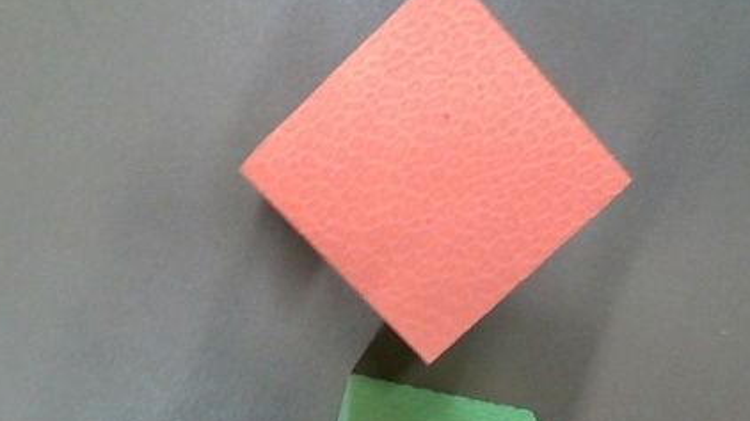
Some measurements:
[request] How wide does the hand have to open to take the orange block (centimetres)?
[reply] 5.7
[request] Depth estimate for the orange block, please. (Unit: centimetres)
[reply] 14.0
